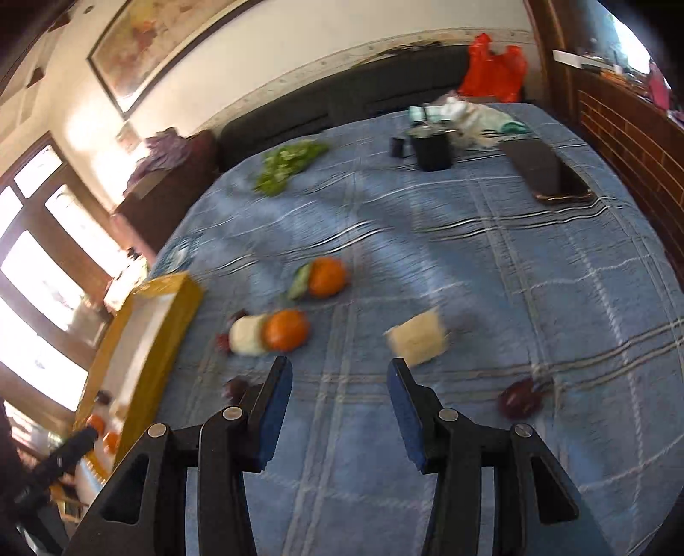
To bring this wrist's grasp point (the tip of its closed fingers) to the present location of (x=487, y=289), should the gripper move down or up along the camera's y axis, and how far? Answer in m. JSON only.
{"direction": "up", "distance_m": 0.041}

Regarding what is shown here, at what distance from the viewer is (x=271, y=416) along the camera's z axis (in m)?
0.081

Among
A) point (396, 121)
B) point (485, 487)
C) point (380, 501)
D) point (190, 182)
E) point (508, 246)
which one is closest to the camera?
point (485, 487)

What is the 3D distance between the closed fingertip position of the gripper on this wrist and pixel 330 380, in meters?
0.073

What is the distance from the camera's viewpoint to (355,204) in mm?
307

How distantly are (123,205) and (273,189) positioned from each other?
48.02 inches

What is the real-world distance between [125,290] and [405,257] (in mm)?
2351

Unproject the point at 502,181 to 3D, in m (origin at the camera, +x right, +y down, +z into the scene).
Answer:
(0.190, -0.131, 0.240)

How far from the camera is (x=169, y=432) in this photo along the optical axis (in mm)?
62

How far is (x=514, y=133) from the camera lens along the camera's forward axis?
11.28 inches

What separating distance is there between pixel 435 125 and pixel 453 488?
0.370m

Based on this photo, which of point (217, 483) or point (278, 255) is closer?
point (217, 483)

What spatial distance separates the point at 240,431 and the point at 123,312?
499 millimetres

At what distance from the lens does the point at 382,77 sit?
0.998 meters

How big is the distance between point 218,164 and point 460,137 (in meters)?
1.723

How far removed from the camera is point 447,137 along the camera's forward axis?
274 millimetres

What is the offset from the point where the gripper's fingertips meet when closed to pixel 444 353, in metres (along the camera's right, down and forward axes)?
(0.074, 0.005, 0.043)

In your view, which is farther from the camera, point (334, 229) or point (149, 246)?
point (149, 246)

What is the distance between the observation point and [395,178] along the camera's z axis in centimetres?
30.0

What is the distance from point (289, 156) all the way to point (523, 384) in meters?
0.512

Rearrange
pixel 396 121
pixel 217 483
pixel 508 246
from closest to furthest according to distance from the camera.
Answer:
pixel 217 483
pixel 508 246
pixel 396 121

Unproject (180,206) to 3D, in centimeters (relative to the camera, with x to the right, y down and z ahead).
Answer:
(-95.5, -53.7, 132.0)

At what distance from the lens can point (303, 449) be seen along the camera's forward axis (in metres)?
0.168

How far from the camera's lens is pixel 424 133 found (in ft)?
0.907

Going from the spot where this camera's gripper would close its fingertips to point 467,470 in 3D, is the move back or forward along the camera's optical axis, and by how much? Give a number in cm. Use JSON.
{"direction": "back", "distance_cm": 7.9}

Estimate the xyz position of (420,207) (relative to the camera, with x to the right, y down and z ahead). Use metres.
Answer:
(0.090, -0.096, 0.265)
